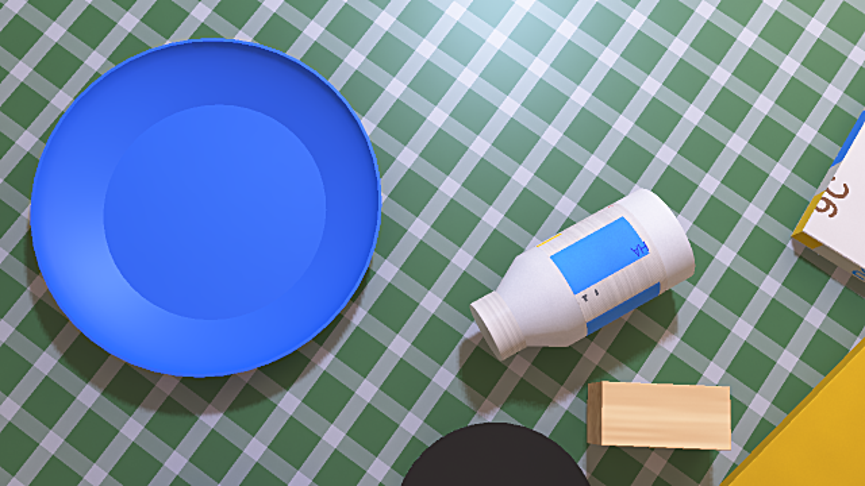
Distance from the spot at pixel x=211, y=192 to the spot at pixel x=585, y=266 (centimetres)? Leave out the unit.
18.7
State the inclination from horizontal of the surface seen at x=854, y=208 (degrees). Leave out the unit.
0
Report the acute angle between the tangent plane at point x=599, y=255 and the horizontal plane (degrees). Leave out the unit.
11
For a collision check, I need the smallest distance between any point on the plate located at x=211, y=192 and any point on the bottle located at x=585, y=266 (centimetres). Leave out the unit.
5.1
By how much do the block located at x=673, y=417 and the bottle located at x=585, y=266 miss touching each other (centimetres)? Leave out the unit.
2.1
